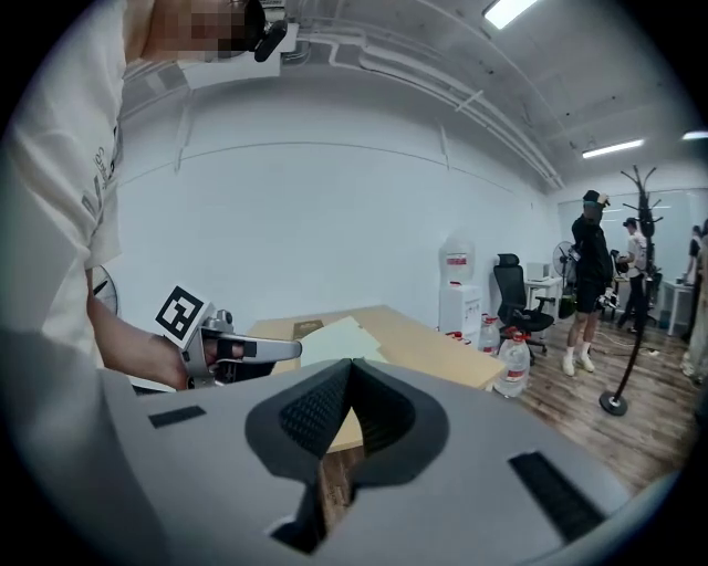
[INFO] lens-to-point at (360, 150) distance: 1.2 meters
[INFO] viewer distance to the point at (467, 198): 1.6 meters
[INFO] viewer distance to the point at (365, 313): 1.2 meters
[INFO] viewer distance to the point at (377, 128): 1.3 meters
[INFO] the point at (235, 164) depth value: 1.0 meters
